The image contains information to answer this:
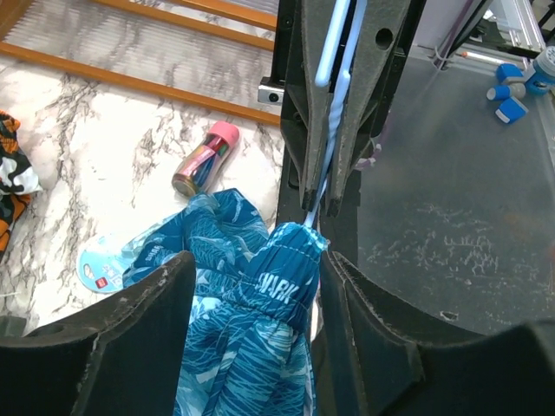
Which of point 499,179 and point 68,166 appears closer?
point 68,166

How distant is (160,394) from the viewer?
100 mm

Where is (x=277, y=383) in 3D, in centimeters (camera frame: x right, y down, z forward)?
(0.0, 6.4, 13.6)

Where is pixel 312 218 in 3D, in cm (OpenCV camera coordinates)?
(1.6, 0.5, 16.7)

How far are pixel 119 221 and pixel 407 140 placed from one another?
48.5 cm

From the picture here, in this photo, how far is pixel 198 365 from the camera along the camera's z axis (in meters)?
0.145

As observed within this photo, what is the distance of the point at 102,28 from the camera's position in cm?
64.4

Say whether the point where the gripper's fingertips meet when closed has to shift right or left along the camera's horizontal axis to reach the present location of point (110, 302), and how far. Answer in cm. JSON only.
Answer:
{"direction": "left", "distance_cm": 3.4}

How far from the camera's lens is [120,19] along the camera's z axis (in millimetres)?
661

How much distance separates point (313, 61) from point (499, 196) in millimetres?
596

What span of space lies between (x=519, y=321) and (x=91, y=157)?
660 mm

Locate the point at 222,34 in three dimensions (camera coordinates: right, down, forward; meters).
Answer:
(-0.099, -0.314, 0.677)

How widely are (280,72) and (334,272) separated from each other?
146 millimetres

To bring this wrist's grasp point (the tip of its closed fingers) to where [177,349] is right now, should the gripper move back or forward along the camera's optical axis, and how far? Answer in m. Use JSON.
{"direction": "back", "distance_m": 0.032}

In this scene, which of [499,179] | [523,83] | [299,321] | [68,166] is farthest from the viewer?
[523,83]

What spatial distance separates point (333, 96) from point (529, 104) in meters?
0.790

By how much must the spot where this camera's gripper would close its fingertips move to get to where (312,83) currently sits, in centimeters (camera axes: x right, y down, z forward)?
(2.3, -7.6, 1.9)

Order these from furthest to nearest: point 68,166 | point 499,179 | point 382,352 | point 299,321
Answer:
1. point 499,179
2. point 68,166
3. point 299,321
4. point 382,352

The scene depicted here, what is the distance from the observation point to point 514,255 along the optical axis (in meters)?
0.588

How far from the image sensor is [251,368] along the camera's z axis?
0.432ft

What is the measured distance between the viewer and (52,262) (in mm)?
456

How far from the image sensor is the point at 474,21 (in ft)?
2.255

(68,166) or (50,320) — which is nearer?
(50,320)

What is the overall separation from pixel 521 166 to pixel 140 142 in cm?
66.2

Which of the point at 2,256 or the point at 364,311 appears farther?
the point at 2,256

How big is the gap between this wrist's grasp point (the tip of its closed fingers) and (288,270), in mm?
12

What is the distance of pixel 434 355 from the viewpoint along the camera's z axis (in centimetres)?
4.6
